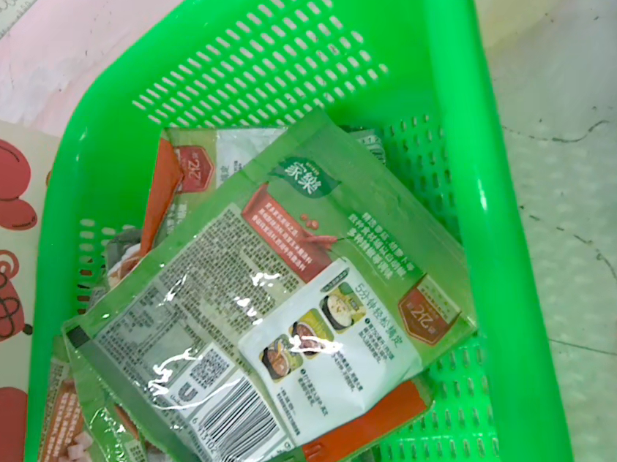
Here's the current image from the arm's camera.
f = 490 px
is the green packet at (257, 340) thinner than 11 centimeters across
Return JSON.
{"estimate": false}

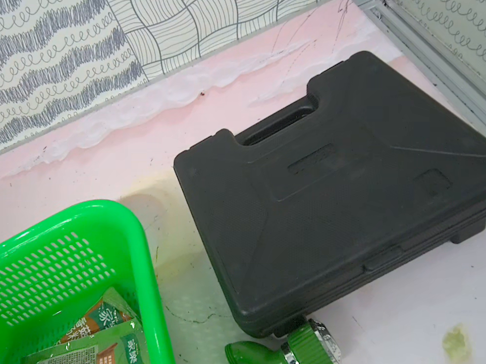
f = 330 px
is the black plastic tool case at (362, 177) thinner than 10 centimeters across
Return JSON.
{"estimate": false}

